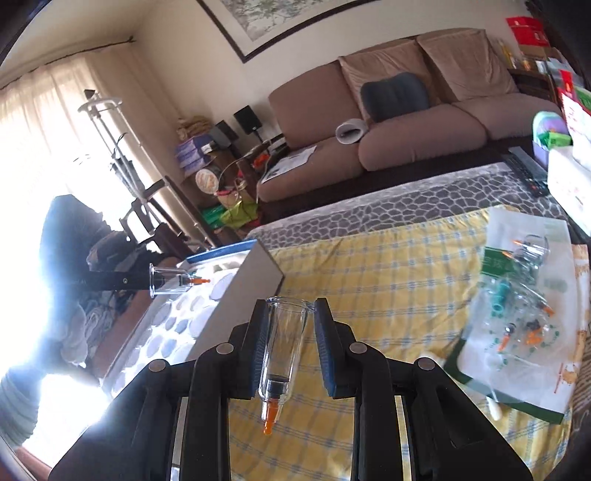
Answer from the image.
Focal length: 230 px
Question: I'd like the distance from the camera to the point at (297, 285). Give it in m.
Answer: ~0.428 m.

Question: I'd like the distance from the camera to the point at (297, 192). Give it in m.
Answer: ~1.159 m.

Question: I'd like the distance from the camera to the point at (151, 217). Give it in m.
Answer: ~1.179 m.

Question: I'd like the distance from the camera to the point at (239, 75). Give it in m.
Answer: ~1.497 m.

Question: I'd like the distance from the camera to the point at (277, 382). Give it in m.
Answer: ~0.096 m.

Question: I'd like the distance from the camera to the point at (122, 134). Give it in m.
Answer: ~1.280 m.

